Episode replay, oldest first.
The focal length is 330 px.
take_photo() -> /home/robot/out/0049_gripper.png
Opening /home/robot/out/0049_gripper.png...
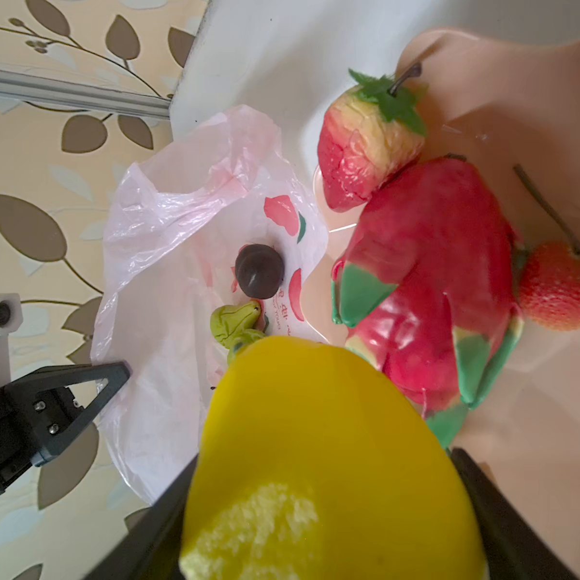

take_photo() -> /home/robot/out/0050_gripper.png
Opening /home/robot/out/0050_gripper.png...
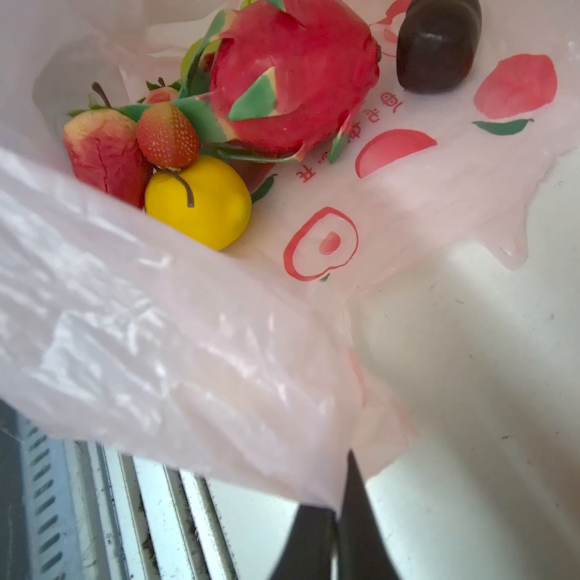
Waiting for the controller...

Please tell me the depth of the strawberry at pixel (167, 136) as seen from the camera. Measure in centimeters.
19.4 centimeters
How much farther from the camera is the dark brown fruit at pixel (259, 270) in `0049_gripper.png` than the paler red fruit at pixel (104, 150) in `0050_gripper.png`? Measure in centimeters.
18.6 centimeters
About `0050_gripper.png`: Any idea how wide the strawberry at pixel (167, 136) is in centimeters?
3.4 centimeters
